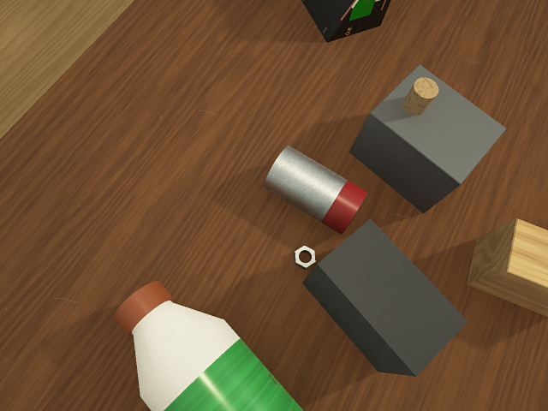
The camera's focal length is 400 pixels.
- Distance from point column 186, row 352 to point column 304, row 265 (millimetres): 97 mm
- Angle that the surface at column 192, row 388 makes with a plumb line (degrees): 82 degrees
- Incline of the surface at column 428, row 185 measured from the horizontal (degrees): 90 degrees
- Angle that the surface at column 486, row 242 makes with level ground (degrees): 90 degrees
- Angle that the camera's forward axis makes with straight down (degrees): 21 degrees
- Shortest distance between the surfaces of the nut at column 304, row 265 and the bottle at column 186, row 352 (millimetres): 60 mm
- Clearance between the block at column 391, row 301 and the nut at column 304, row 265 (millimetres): 4 mm
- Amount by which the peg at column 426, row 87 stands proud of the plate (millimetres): 18 mm
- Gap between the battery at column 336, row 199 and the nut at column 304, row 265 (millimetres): 18 mm
